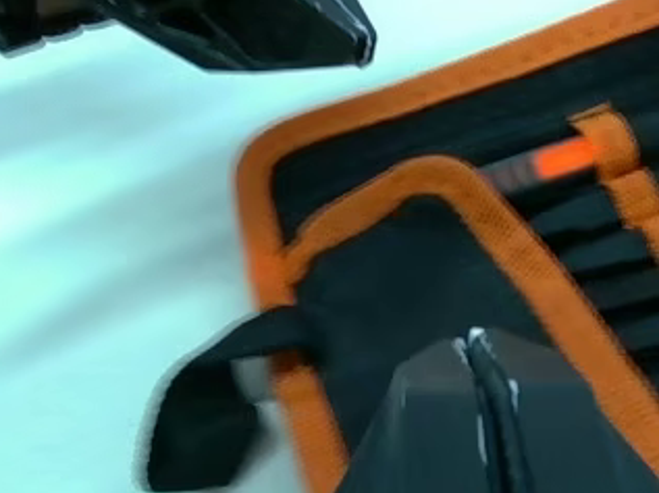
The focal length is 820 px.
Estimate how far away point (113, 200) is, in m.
0.24
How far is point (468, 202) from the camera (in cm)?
18.7
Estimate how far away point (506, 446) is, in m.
0.07
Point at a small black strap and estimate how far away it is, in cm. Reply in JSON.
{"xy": [206, 425], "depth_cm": 16.4}
